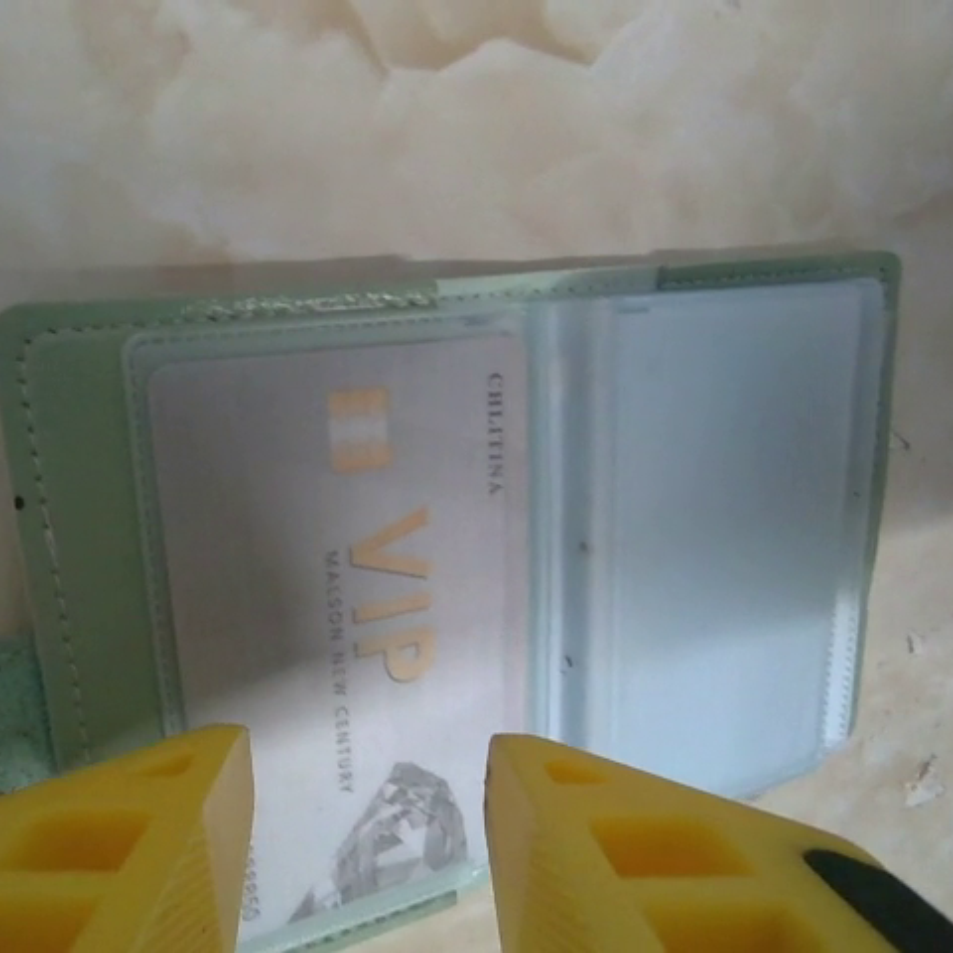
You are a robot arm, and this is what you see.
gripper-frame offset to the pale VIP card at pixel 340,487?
left 4 mm, up 24 mm, forward 27 mm
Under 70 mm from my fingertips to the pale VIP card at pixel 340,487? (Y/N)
Y
